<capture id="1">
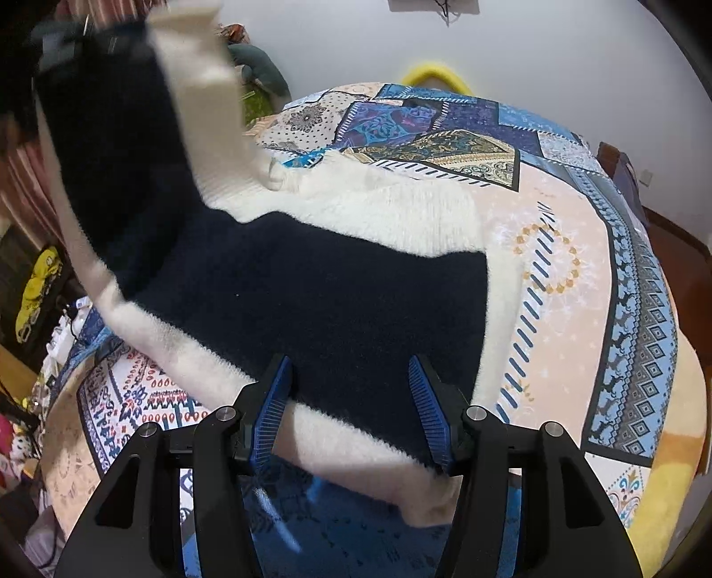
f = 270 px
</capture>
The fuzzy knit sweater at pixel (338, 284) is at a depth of 139 millimeters.
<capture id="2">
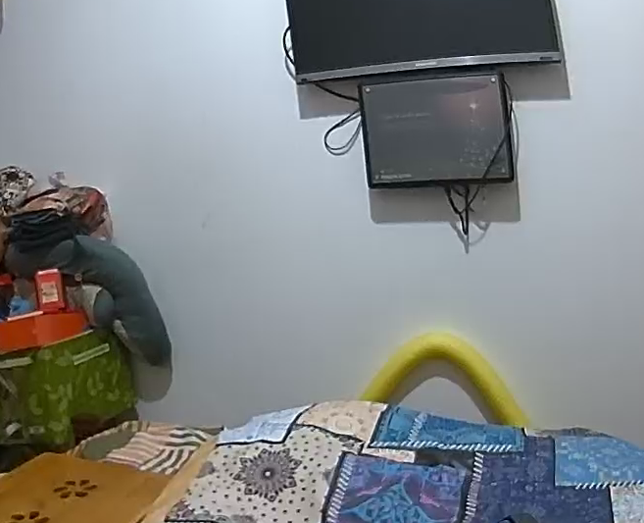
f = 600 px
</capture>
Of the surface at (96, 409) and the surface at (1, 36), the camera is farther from the surface at (1, 36).
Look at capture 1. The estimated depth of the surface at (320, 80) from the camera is 1196 millimeters.
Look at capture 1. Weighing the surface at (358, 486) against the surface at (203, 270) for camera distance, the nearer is the surface at (358, 486).
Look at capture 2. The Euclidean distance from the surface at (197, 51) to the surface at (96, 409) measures 1165 millimeters.
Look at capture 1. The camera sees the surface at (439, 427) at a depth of 73 millimeters.
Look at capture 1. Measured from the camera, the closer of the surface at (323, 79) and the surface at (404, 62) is the surface at (404, 62).
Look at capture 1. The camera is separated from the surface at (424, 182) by 196 millimeters.
